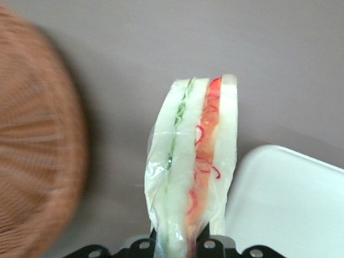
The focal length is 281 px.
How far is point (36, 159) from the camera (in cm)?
29.5
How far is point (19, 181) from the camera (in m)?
0.30
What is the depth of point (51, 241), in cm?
26.6
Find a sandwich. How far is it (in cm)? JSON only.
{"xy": [192, 165], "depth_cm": 13.8}
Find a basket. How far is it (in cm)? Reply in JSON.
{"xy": [16, 145], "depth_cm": 29.4}
